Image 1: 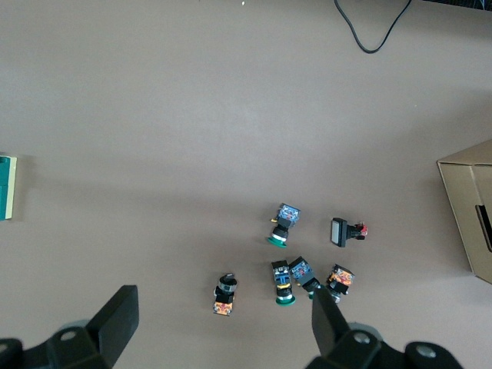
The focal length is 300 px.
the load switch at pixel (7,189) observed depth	55.4 cm
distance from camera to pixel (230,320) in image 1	60.2 cm
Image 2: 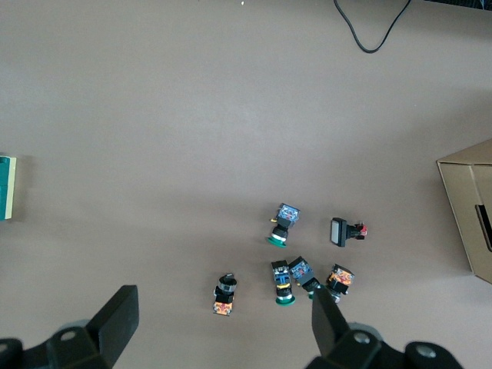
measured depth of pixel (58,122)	56.0 cm
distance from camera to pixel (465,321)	60.6 cm
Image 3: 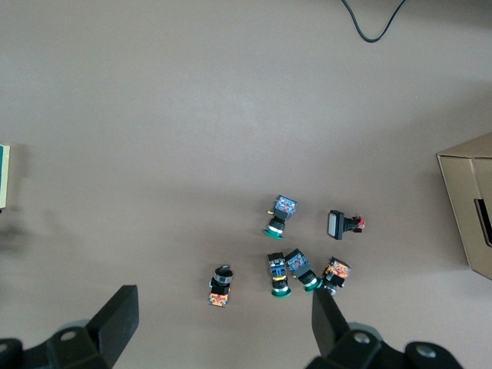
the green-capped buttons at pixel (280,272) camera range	55.3 cm
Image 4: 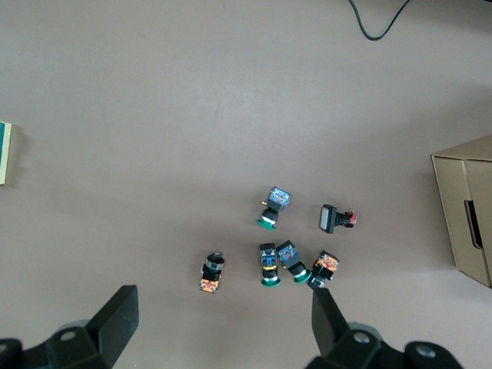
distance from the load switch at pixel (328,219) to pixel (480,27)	44.6 cm
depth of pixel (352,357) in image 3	9.5 cm
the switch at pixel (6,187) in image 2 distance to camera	55.2 cm
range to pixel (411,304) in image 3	60.2 cm
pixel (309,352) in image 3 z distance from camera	61.5 cm
